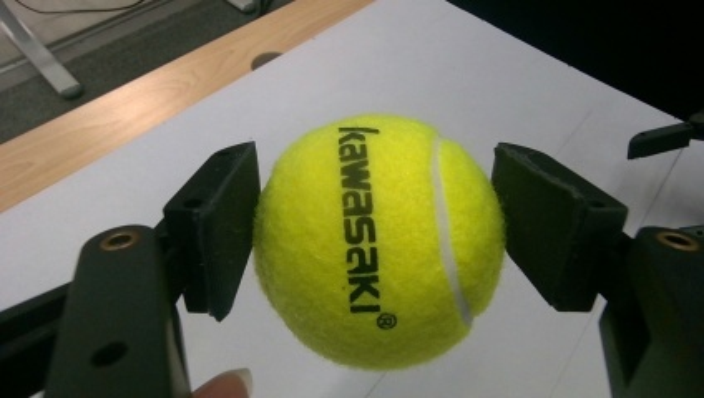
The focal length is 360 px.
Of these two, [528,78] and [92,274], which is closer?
[92,274]

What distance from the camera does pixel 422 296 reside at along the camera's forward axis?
0.065 meters

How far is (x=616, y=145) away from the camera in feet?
1.240

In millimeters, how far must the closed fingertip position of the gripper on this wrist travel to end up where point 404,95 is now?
310

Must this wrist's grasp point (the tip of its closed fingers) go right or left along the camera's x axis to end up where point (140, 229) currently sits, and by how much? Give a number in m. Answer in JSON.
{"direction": "left", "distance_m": 0.049}

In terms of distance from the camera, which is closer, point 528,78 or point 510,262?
point 510,262

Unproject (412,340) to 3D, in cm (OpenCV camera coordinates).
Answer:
(1.1, 2.7, 6.8)

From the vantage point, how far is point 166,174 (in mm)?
316

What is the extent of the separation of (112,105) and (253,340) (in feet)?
1.020

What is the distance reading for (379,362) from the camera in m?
0.072

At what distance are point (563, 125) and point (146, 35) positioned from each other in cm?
166.3

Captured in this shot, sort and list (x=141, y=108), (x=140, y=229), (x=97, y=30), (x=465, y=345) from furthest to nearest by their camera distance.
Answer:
(x=97, y=30)
(x=141, y=108)
(x=465, y=345)
(x=140, y=229)

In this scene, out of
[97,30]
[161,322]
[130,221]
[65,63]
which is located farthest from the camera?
[97,30]

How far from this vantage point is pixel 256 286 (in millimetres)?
267

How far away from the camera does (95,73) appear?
135.3 cm

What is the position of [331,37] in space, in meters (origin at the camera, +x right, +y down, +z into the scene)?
(-0.025, -0.198, 0.439)

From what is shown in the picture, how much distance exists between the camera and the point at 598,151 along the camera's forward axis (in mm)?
372

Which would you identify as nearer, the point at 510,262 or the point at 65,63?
the point at 510,262

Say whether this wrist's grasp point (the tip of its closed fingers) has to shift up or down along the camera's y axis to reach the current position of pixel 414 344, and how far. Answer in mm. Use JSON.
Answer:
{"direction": "down", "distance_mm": 32}

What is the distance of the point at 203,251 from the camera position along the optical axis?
2.90 inches

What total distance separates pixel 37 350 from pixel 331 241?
0.180 feet

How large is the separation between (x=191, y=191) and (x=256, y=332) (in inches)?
7.80

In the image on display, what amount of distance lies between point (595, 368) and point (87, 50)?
1.840m

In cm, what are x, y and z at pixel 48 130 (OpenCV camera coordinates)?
(-30.9, -7.1, 36.4)

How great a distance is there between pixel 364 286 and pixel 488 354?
23.4cm

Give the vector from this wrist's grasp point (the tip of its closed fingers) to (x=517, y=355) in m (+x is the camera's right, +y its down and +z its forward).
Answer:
(0.113, 0.117, 0.148)

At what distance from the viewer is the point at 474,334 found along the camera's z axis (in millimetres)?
261
